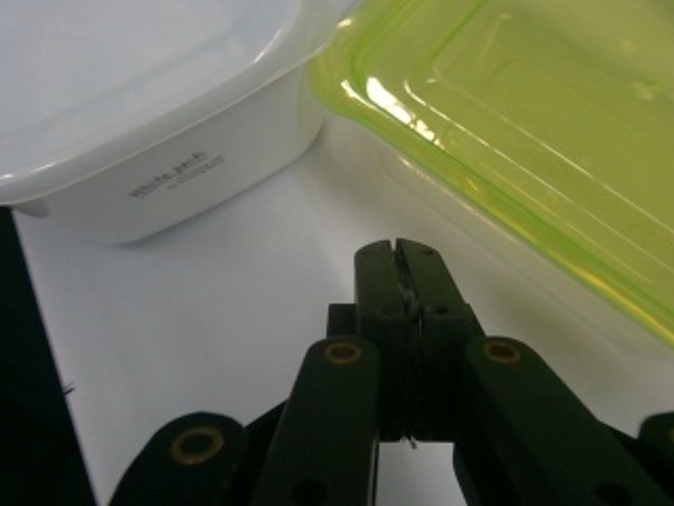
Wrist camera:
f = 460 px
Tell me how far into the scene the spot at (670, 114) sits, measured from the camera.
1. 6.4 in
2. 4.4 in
1. 6.4 in
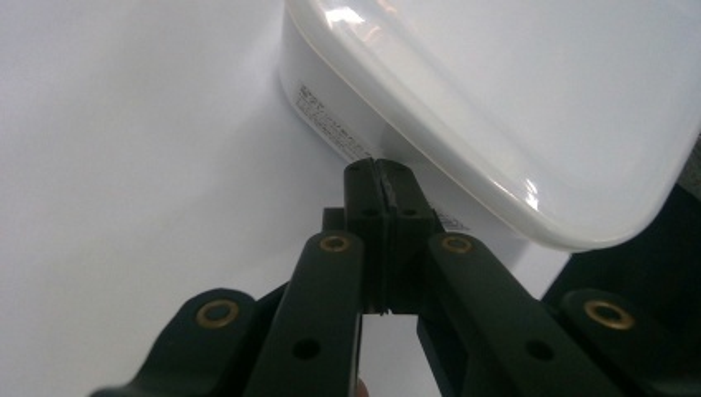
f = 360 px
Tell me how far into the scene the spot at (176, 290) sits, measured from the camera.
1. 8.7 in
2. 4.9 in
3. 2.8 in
2. 4.9 in
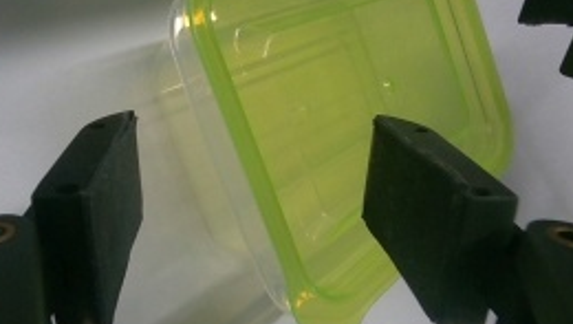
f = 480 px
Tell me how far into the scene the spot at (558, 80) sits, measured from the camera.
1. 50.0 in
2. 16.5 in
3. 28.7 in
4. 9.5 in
2. 16.5 in
